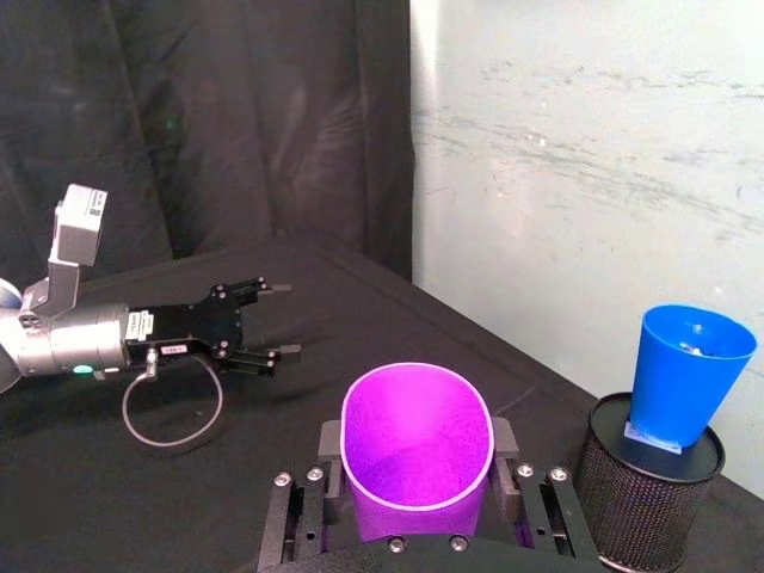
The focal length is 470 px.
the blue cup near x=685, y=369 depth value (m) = 0.280
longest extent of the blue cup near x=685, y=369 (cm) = 9.8
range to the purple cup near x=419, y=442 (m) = 0.174
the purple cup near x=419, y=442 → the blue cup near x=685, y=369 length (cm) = 19.9
